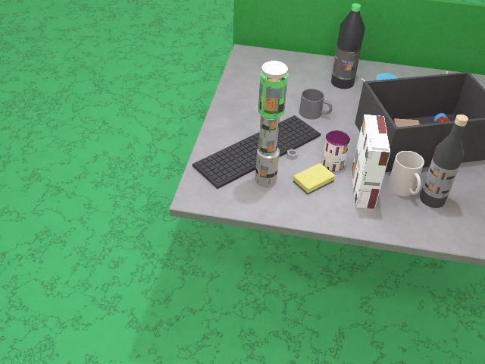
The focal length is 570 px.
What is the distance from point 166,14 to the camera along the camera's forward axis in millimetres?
3876

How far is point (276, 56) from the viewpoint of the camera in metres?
2.287

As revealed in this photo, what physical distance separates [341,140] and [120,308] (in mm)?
1045

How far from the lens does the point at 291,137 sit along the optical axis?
6.152ft

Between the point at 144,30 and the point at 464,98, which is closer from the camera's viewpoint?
the point at 464,98

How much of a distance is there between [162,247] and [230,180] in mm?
748

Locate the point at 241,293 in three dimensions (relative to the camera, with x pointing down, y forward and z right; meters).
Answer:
(0.430, 2.198, -0.004)

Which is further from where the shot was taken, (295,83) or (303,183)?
(295,83)

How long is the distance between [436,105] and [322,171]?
54.7 cm

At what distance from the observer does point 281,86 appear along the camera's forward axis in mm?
1472

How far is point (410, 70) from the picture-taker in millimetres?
2246

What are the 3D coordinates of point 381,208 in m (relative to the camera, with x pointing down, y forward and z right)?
(0.077, 1.671, 0.409)

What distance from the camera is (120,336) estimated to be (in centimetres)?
204.1

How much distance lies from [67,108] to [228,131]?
1.456m

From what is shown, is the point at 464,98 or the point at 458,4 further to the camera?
the point at 458,4

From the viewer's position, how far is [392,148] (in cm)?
172.4

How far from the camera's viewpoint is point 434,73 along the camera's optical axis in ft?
7.335
